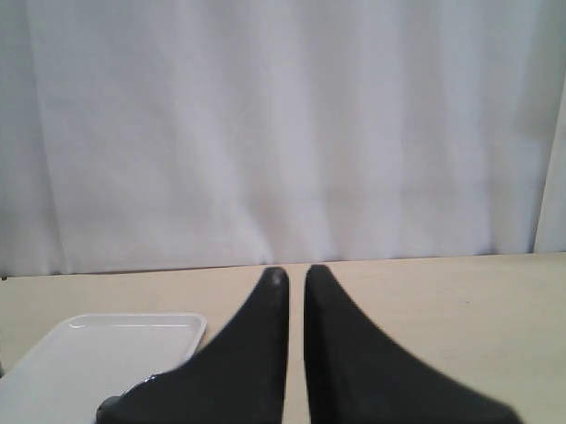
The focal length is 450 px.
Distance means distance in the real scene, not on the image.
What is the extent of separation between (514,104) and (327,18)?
0.29 meters

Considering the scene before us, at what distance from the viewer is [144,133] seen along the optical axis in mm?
668

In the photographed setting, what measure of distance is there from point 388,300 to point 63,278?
1.681 ft

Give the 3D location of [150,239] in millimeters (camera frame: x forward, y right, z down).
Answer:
(730, -213, 44)

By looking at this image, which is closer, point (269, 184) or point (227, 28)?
point (227, 28)

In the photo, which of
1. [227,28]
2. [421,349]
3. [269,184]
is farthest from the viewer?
[269,184]

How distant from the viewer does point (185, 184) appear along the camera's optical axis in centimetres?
69.4

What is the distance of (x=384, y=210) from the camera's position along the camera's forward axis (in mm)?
699

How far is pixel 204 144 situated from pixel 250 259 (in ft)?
0.66

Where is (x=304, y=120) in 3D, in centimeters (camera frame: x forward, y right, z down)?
(65.2, 3.1, -13.3)

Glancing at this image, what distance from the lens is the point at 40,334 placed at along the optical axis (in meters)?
0.59

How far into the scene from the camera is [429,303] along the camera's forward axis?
0.60 m

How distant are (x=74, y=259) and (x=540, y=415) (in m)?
0.67

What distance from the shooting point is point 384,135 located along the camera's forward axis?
657 mm

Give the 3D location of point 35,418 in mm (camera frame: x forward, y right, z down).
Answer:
(454, -242, 202)

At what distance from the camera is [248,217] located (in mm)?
711

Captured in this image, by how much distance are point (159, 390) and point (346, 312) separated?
41 mm

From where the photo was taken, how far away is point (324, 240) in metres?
0.72

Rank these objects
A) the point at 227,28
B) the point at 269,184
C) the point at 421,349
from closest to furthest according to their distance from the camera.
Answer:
the point at 421,349 < the point at 227,28 < the point at 269,184

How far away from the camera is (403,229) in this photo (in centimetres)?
71.0

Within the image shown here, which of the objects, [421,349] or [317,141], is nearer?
[421,349]

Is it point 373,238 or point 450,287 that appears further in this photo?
point 373,238

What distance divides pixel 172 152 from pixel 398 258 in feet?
1.27
